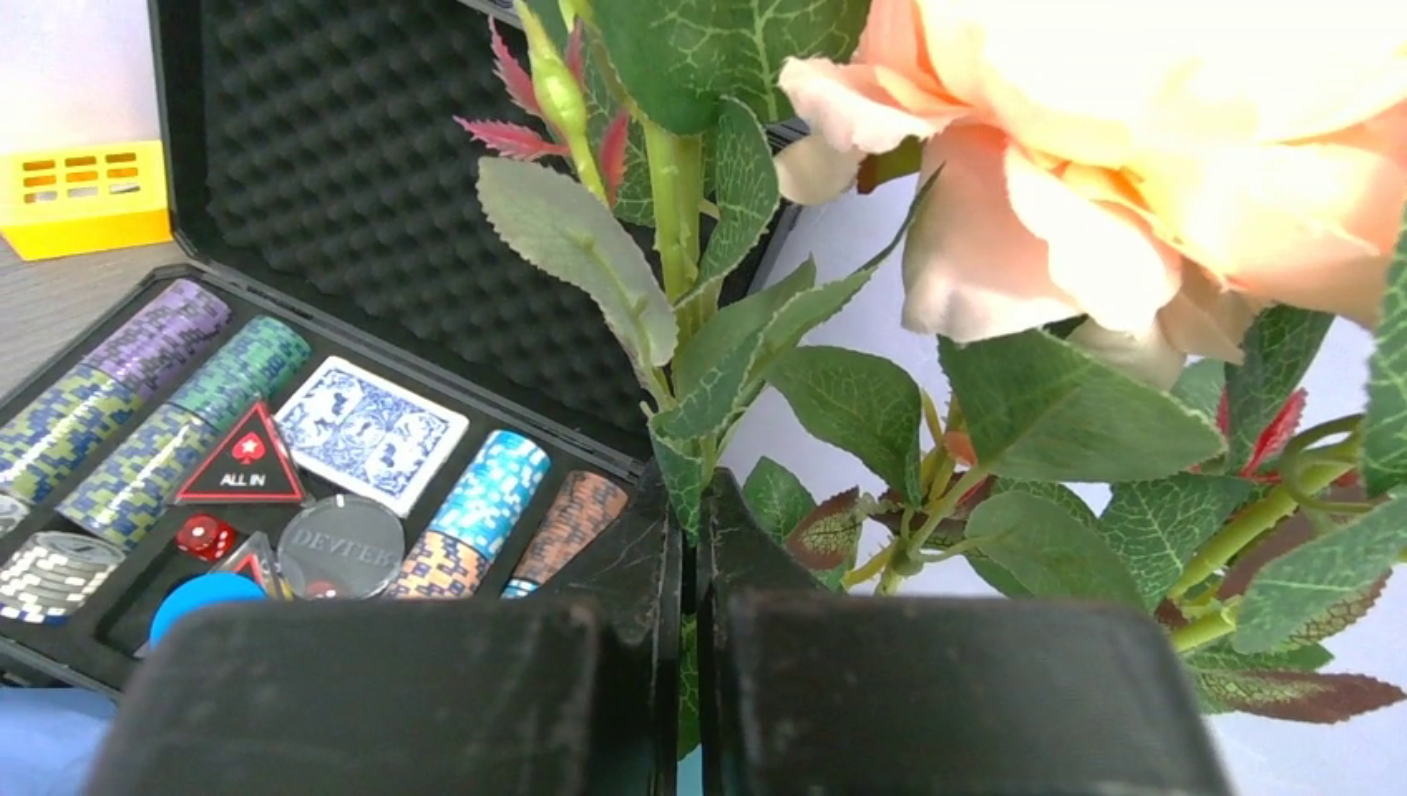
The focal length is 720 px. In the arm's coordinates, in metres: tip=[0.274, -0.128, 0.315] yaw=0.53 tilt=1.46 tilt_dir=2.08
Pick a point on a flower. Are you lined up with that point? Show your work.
Flower: pixel (1165, 148)
Where the gripper would land, going straight down: (692, 481)
Gap right in the image ~ 0.032 m
Gap up in the image ~ -0.006 m, after correcting for the viewing angle (in raw pixels, the point is above the landing spot)
Image right, in the arm's axes = (cos(yaw), sin(yaw)) = (cos(0.53), sin(0.53)) = (0.863, 0.506)
Image up, in the arm's axes = (-sin(yaw), cos(yaw)) = (-0.506, 0.863)
Move = gap right * image right + gap up * image up = 0.032 * (0.863, 0.506) + (-0.006) * (-0.506, 0.863) = (0.031, 0.011) m
Goal = tip + move = (0.274, -0.128) + (0.031, 0.011) = (0.305, -0.117) m
Distance to move = sqrt(0.031**2 + 0.011**2) = 0.033 m
Lined up (within 0.02 m)? 0.033 >= 0.02, so no
